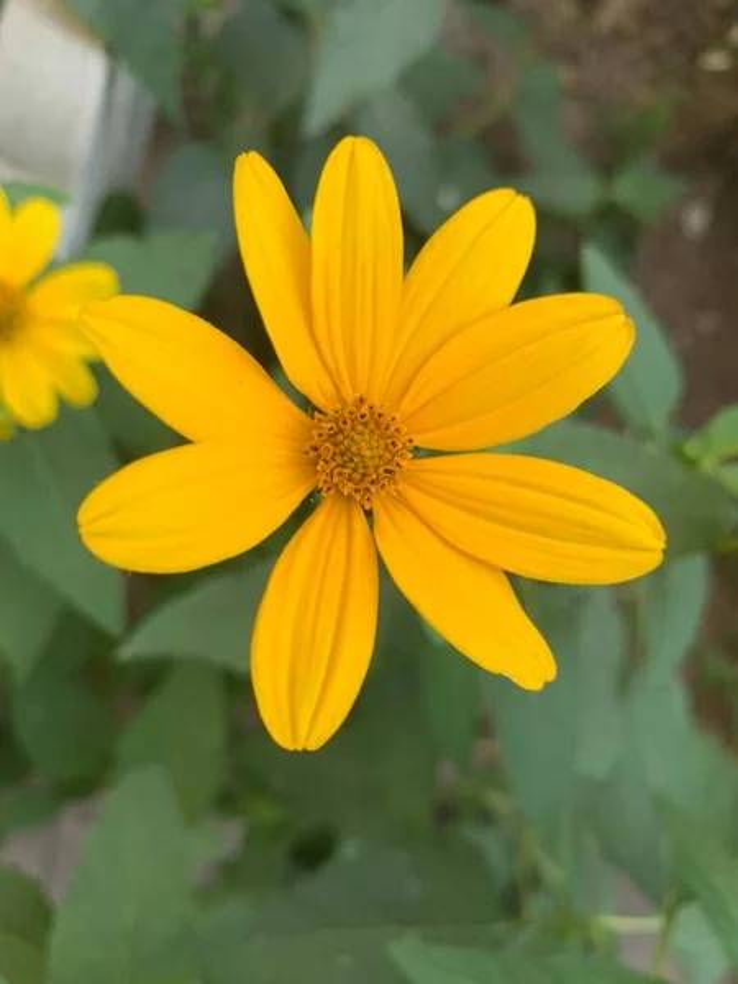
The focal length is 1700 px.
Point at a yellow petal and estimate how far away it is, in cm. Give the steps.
Location: (358, 266)
Edges: (358, 138), (358, 394)
Apparent size = 394 - 138 = 256 px
Real size ≈ 3.0 cm
Depth = focal length × real size / apparent size = 1700 × 3.0 / 256 = 19.9 cm
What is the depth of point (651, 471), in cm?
23.3
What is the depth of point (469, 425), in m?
0.20
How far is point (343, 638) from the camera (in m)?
0.20
